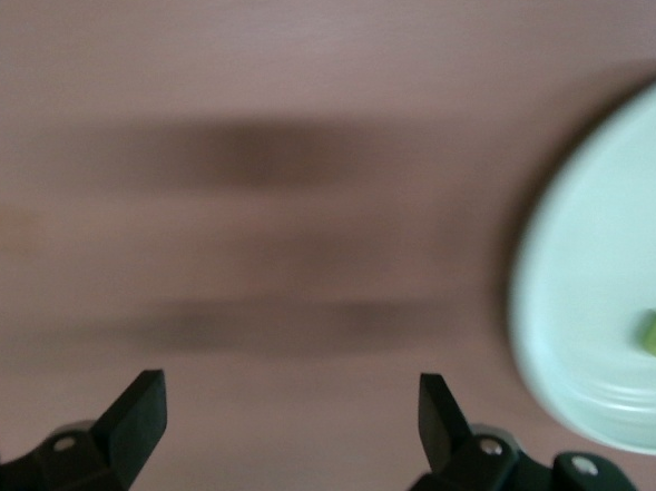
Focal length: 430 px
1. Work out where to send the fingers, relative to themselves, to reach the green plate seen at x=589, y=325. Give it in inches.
right by 5.7; up by 0.1; forward by 2.1
